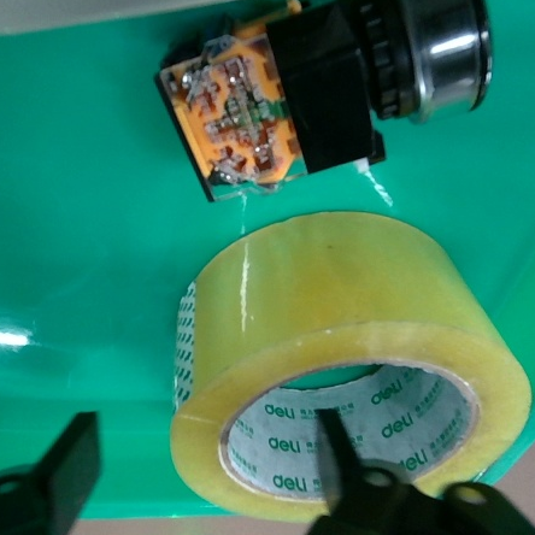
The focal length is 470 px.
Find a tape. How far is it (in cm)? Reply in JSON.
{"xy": [340, 311], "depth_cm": 12.1}
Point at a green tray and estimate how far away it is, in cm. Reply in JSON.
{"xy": [30, 210], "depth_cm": 14.0}
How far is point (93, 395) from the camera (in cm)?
19.9
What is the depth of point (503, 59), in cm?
12.1
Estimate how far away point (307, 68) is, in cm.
9.2
